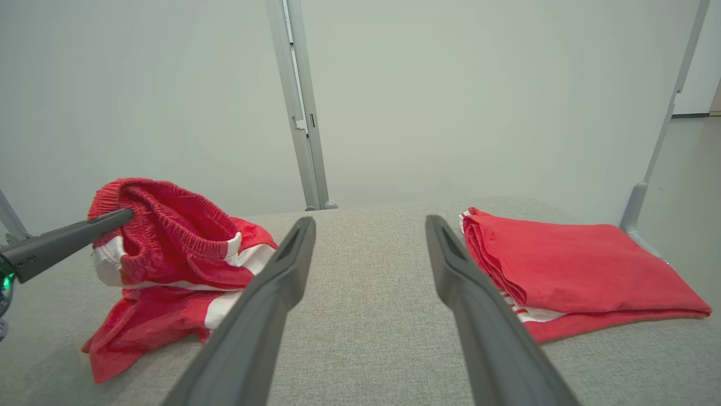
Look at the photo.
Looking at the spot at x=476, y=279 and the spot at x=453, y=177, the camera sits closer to the spot at x=476, y=279.
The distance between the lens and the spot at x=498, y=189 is 81.8 centimeters.
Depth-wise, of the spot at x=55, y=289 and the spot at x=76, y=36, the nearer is the spot at x=55, y=289.
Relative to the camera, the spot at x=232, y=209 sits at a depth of 84.8 centimeters.
